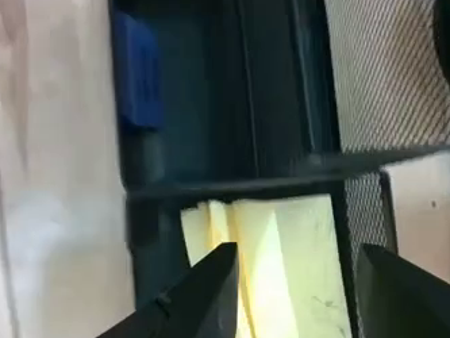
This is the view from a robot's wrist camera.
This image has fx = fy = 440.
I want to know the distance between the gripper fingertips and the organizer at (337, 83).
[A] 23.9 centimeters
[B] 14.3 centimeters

B

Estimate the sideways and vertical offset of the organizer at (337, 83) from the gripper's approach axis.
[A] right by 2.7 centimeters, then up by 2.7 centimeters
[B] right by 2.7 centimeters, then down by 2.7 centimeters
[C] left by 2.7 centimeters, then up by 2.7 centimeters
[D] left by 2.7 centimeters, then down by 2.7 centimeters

A

